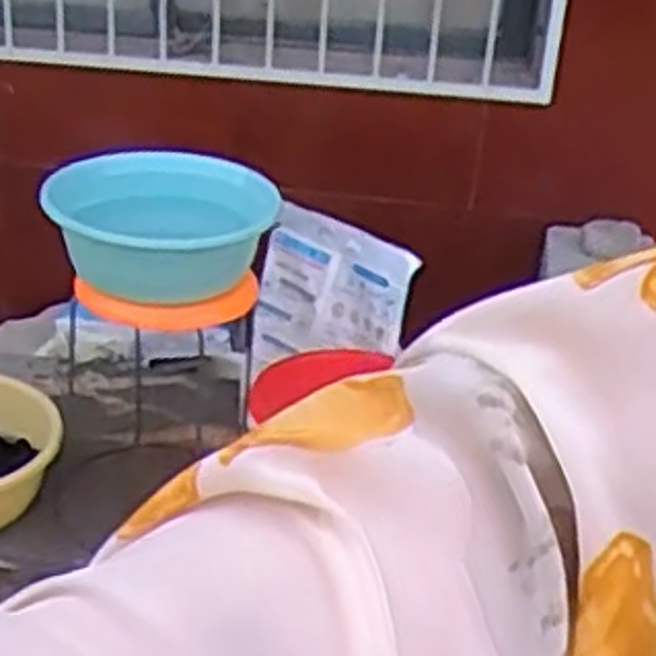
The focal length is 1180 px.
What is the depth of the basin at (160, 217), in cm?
179.0
